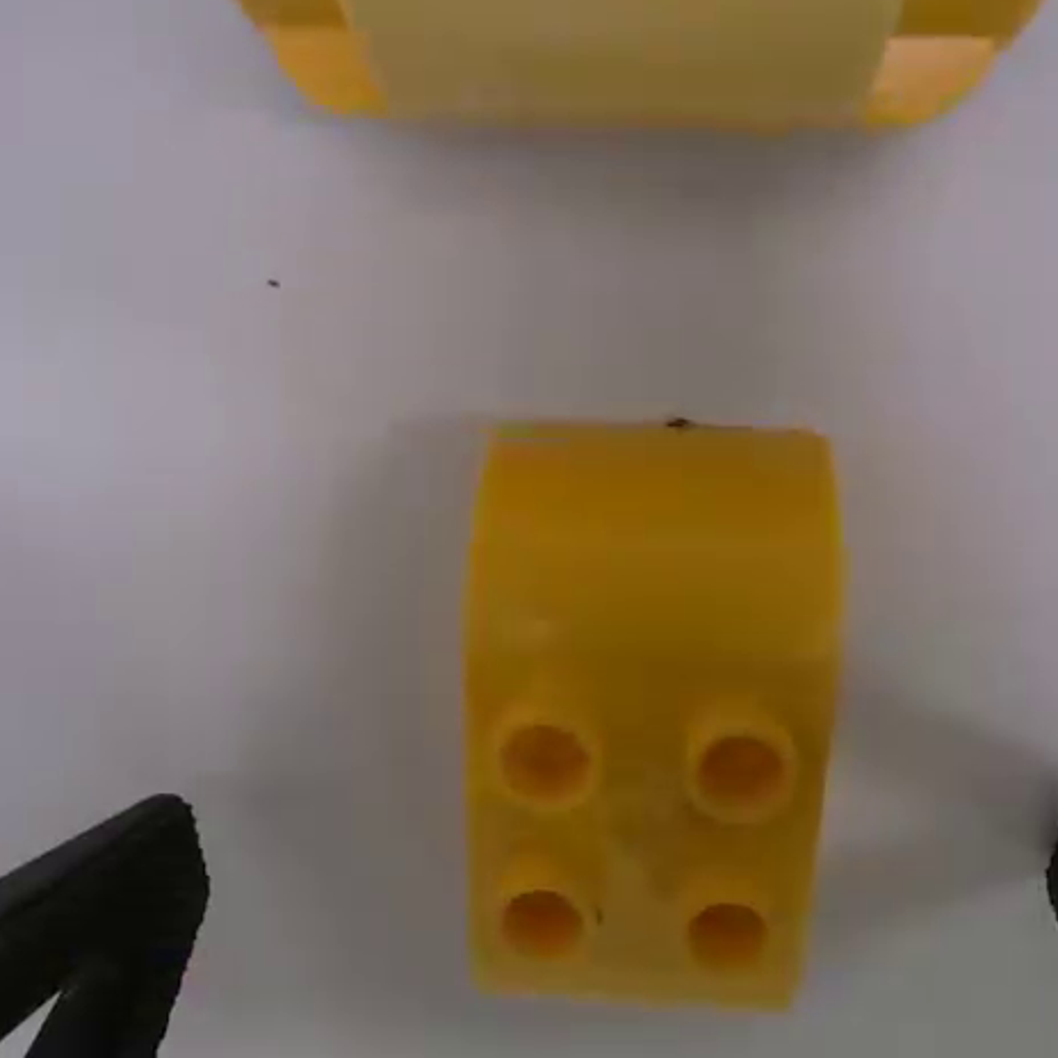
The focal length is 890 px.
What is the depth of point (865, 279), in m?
0.085
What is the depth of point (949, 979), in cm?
10.9
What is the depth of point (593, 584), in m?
0.074
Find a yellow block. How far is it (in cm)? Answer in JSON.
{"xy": [655, 719], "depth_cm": 7.5}
